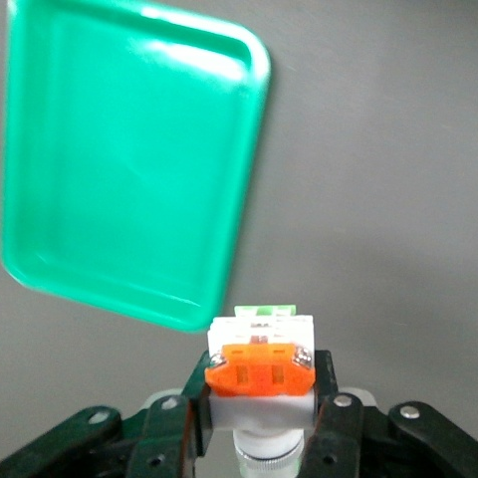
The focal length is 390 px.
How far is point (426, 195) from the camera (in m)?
0.409
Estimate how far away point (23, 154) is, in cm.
42.2
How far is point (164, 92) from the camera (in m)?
0.410
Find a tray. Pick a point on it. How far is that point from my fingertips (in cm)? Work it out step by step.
Where the fingertips would meet: at (267, 389), depth ≈ 16.4 cm
Tray: at (134, 104), depth ≈ 41.6 cm
Ahead = object depth - fingertip depth = 41.6 - 16.4 = 25.2 cm
Right of the fingertips ≈ -16.0 cm
Down from the fingertips ≈ -21.3 cm
Distance = √(ahead² + right² + down²) = √(25.2² + (-16.0)² + (-21.3)²) = 36.7 cm
